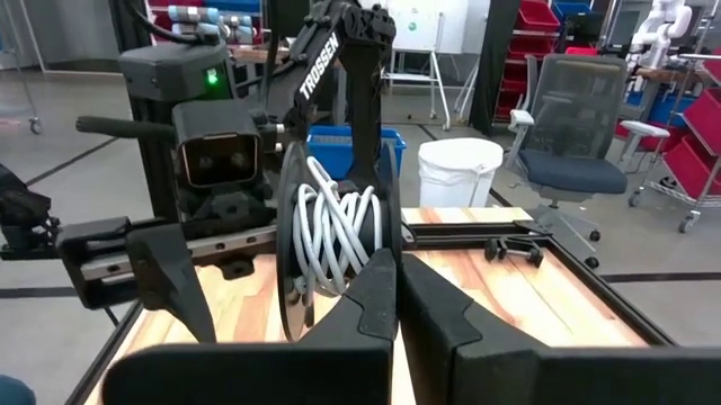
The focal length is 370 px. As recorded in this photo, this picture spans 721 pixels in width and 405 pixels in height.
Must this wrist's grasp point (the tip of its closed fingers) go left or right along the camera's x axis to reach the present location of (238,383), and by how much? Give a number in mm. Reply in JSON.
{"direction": "left", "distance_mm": 23}

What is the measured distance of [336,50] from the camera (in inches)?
17.32

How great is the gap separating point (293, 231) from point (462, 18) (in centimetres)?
500.8

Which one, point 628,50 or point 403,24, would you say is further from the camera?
point 403,24

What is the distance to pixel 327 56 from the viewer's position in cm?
42.5

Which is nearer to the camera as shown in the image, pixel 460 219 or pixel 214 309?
pixel 214 309

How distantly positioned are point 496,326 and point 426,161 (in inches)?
69.20

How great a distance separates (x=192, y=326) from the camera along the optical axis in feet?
0.59

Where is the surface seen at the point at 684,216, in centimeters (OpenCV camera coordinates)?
(235.4, 8.9, 264.3)

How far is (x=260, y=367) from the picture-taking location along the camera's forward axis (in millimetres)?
35

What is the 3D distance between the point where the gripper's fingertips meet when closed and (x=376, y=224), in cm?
1.9

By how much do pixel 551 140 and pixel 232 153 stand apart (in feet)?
7.76

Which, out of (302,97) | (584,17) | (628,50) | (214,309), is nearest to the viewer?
(302,97)

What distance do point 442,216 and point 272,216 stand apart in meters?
0.63

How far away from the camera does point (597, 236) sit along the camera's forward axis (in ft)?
7.46

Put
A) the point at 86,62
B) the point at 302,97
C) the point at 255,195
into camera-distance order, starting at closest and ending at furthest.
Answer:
the point at 255,195
the point at 302,97
the point at 86,62

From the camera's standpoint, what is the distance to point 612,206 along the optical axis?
2.79 meters

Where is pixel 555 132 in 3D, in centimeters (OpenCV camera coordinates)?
(117.3, -43.8, 220.0)

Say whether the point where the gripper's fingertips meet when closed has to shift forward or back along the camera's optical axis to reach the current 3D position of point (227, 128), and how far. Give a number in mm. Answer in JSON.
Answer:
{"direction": "forward", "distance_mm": 106}

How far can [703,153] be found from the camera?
2404mm

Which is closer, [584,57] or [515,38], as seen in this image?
[584,57]

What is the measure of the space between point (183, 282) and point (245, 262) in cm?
6.1

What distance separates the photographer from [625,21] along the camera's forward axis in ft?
11.96

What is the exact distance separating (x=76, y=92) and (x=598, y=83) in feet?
20.19

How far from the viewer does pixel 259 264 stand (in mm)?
644

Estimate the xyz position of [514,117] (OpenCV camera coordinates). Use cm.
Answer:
(83.0, -47.5, 198.7)

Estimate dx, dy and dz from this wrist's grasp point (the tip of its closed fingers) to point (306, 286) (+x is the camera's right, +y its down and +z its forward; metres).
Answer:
(-0.029, 0.009, 0.014)
